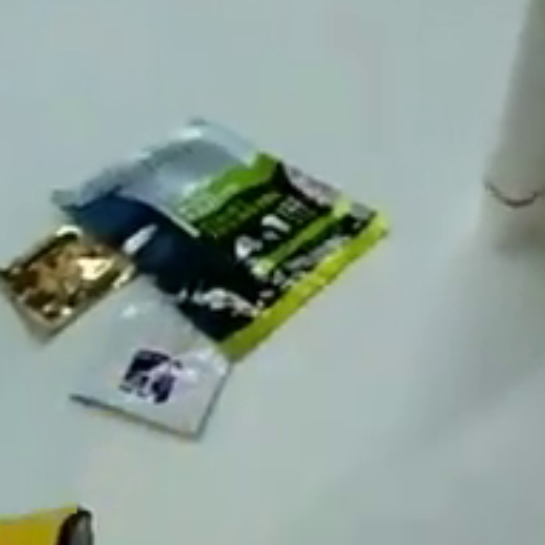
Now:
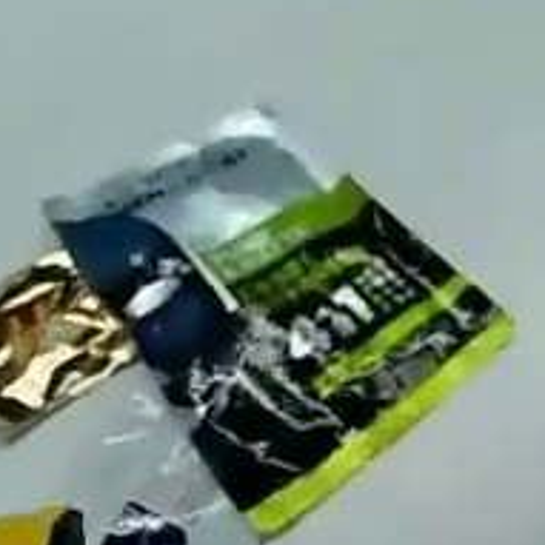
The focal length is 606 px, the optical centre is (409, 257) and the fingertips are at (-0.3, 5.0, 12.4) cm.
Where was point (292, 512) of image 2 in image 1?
[251, 341]
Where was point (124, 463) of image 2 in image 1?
[134, 331]
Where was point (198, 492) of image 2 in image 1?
[185, 340]
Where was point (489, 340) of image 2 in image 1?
[372, 232]
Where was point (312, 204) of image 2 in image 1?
[240, 172]
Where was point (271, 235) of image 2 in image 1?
[214, 193]
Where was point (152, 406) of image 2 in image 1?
[149, 299]
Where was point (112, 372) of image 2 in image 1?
[119, 285]
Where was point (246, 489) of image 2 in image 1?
[219, 331]
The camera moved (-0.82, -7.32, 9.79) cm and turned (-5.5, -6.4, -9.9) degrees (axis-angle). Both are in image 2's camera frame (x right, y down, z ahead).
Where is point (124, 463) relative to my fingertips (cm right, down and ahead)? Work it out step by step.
In image 1: (134, 331)
Lens distortion: too large to triangulate
Estimated depth ≈ 16.4 cm
Right of the camera ≈ -8.8 cm
Down from the camera ≈ 6.3 cm
Offset = (right, down, depth) - fingertips = (-8.8, 6.3, 16.4) - (-0.3, 5.0, 12.4) = (-8.5, 1.3, 4.0) cm
Between the fingers? no
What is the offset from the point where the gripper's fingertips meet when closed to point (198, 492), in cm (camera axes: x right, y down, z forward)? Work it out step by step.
In image 1: (185, 340)
Lens distortion: too large to triangulate
Estimated depth ≈ 16.4 cm
Right of the camera ≈ -6.3 cm
Down from the camera ≈ 7.0 cm
Offset = (right, down, depth) - fingertips = (-6.3, 7.0, 16.4) - (-0.3, 5.0, 12.4) = (-6.0, 2.0, 4.0) cm
Between the fingers? no
